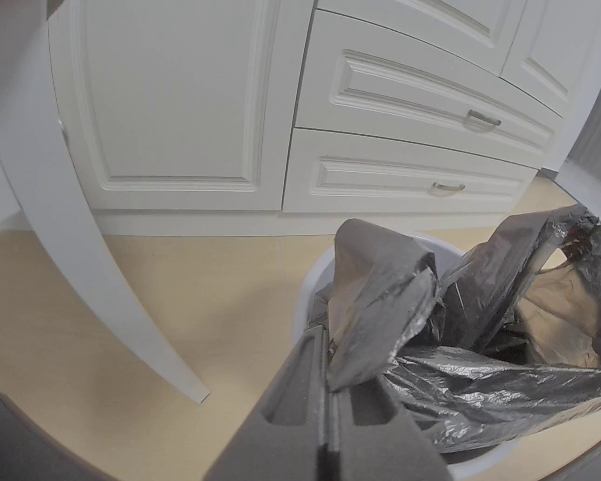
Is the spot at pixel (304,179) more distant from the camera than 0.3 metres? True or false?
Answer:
true
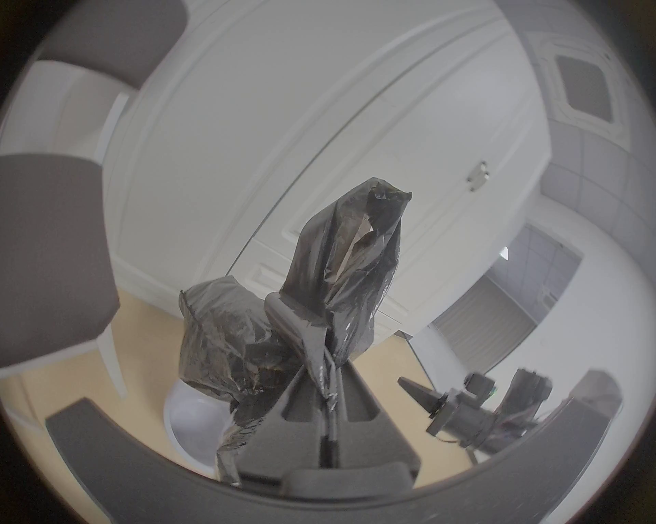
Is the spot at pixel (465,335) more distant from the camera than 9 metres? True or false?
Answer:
false
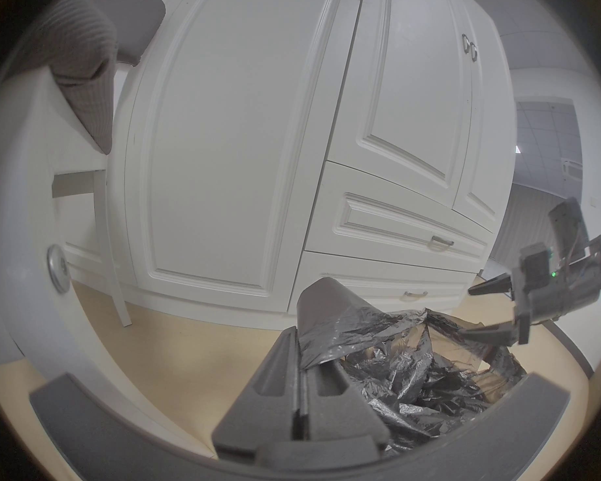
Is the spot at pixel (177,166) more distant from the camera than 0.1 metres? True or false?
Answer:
true
